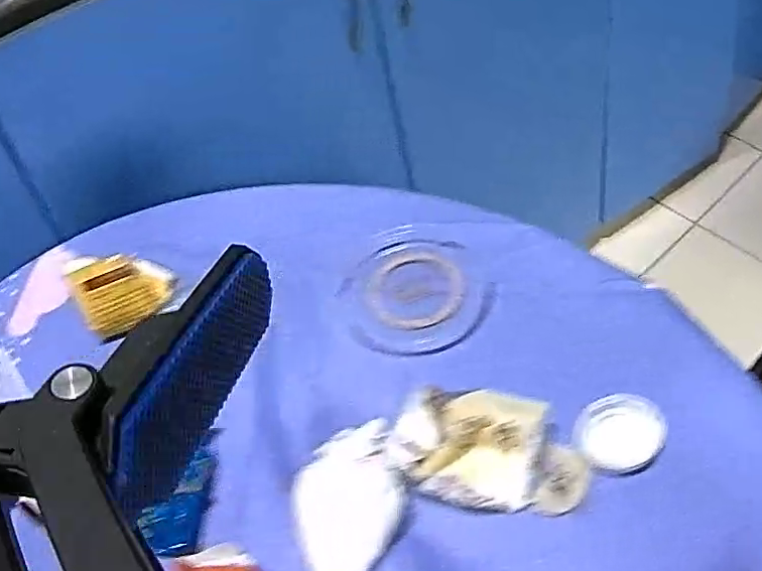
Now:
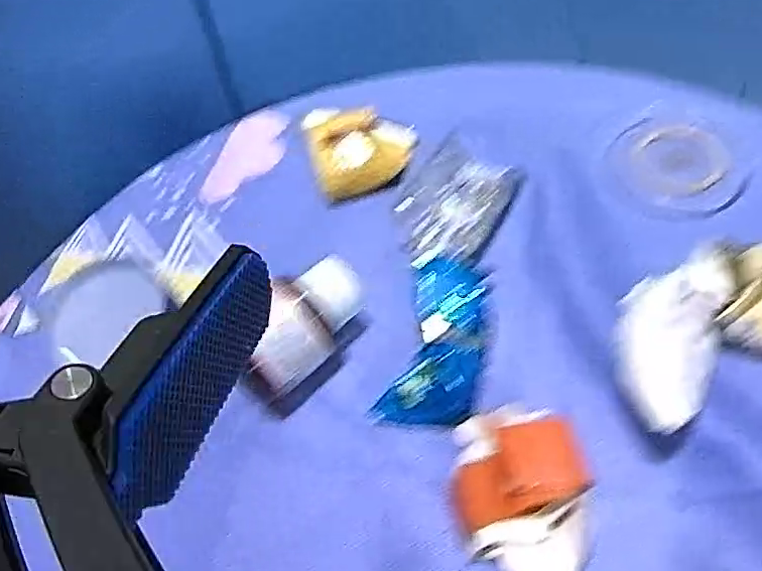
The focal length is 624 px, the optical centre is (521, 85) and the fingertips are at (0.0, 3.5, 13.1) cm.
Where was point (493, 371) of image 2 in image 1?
[217, 510]
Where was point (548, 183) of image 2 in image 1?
[284, 321]
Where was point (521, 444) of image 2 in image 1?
out of view
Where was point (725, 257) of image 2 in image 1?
[432, 405]
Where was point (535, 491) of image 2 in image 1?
out of view
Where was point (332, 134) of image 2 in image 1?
[91, 279]
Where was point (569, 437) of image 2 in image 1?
out of view
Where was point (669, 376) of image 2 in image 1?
[340, 534]
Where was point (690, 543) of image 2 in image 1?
out of view
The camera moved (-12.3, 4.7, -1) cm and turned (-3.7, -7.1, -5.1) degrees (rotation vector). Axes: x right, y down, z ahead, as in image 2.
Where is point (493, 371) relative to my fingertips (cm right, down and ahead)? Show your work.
In image 1: (217, 510)
Lens distortion: too large to triangulate
Depth by eye: about 26.2 cm
Right of the camera: about -1.3 cm
Down from the camera: about 13.0 cm
Offset = (right, down, depth) - fingertips = (-1.3, 13.0, 26.2) - (0.0, 3.5, 13.1) = (-1.3, 9.5, 13.1) cm
Between the fingers? no
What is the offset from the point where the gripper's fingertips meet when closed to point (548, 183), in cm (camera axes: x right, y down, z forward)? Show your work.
In image 1: (284, 321)
Lens distortion: too large to triangulate
Depth by eye: about 36.0 cm
Right of the camera = (x - centre x) * depth / focal length = (548 - 521) * 36.0 / 624 = 1.6 cm
Down from the camera = (y - centre y) * depth / focal length = (183 - 85) * 36.0 / 624 = 5.7 cm
Offset = (right, down, depth) - fingertips = (1.6, 5.7, 36.0) - (0.0, 3.5, 13.1) = (1.6, 2.2, 22.9) cm
Between the fingers? no
